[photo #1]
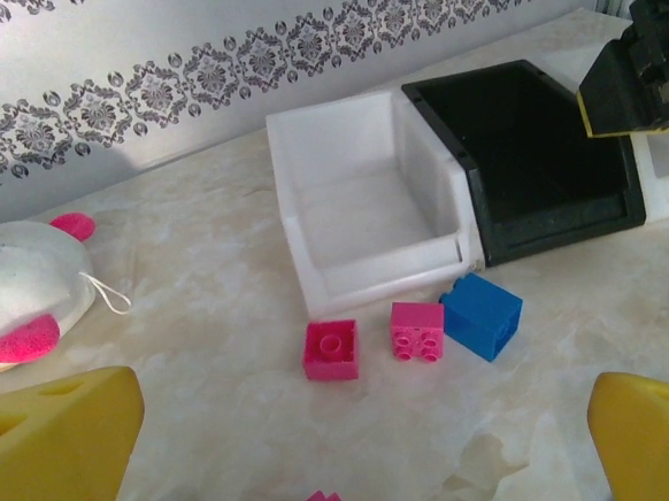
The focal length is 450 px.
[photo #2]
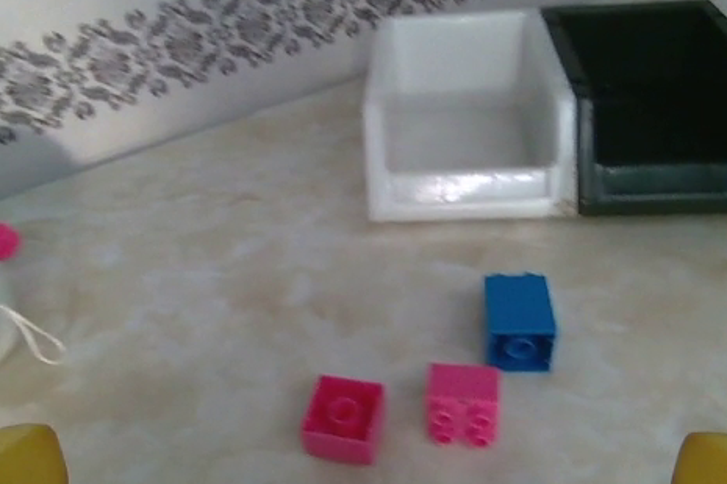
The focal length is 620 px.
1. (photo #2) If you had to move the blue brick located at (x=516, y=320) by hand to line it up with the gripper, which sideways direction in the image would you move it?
left
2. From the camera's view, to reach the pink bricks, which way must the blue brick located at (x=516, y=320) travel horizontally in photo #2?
left
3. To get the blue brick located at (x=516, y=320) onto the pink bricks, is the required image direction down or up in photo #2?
down
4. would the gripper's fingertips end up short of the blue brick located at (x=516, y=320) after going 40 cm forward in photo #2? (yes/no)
no
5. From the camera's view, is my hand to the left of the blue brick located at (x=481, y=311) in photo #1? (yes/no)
yes
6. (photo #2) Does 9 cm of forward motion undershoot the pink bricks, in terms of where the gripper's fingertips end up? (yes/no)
yes
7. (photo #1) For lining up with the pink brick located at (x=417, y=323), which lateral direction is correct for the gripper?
right
